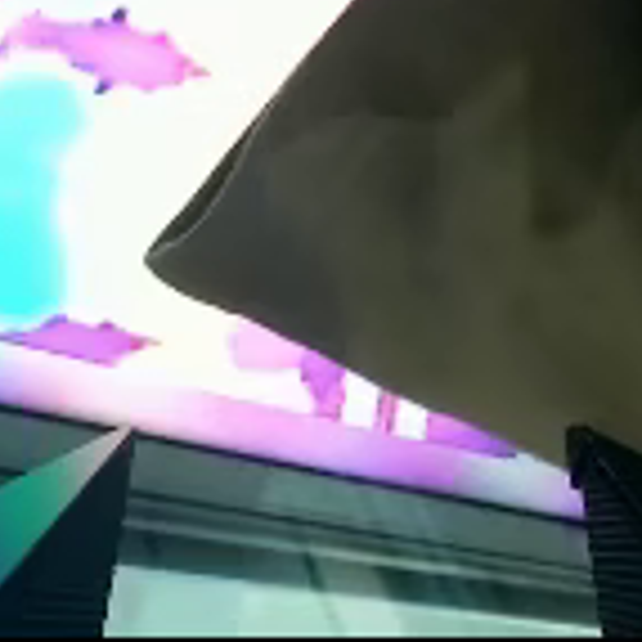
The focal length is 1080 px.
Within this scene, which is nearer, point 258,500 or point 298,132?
point 298,132

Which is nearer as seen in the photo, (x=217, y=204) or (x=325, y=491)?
(x=217, y=204)

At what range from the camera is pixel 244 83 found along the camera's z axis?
0.196 meters

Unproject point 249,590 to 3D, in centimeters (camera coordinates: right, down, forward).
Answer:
(-1.8, 6.7, 27.1)

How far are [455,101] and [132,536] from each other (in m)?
0.132

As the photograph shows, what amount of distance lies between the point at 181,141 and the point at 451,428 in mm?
103

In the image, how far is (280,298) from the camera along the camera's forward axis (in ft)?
0.606

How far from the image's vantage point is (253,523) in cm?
25.8

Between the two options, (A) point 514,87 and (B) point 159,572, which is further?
(B) point 159,572

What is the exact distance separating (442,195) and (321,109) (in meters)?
0.028

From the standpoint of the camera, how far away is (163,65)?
0.190m

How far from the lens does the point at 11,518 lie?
9.5 cm

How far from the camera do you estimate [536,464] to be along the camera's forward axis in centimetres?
27.5

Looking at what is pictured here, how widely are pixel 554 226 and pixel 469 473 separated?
3.82 inches

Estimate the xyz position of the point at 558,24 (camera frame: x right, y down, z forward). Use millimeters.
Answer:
(38, -47, 169)

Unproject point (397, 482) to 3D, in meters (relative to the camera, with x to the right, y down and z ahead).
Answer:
(0.019, 0.039, 0.265)

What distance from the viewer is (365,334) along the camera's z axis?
195mm

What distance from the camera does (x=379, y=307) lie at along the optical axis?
0.191m

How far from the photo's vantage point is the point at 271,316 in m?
0.188

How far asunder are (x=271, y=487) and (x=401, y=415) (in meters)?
0.035

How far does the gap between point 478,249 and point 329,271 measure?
0.089 feet
